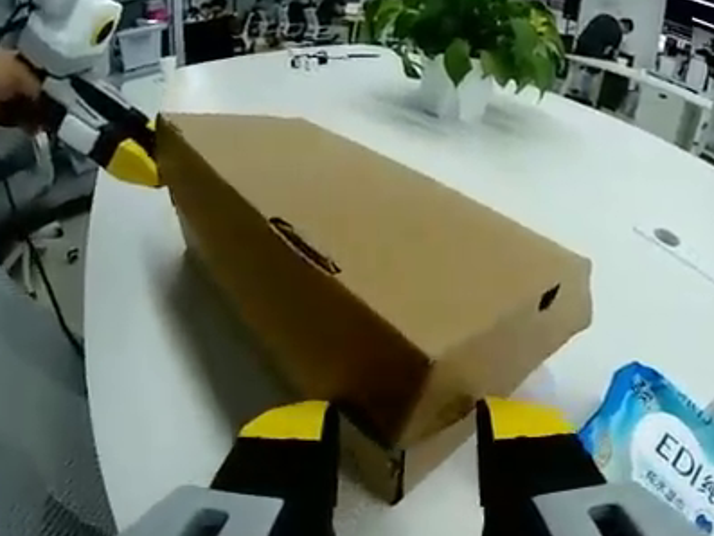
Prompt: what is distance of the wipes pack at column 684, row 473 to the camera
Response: 0.122 meters

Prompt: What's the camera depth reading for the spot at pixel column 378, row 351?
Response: 0.098 meters

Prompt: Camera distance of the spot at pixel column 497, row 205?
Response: 0.414 meters

